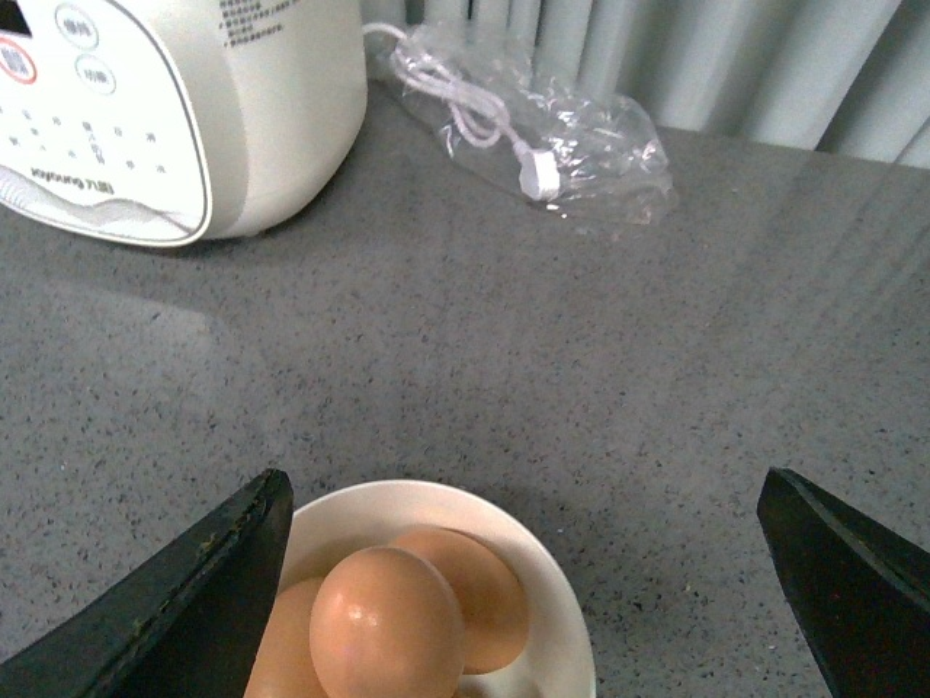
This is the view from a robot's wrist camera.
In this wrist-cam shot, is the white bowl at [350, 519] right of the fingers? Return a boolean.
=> false
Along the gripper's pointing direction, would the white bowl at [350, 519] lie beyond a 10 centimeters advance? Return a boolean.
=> false
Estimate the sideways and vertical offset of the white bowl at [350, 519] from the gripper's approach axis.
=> left: 4.9 centimeters; down: 8.2 centimeters
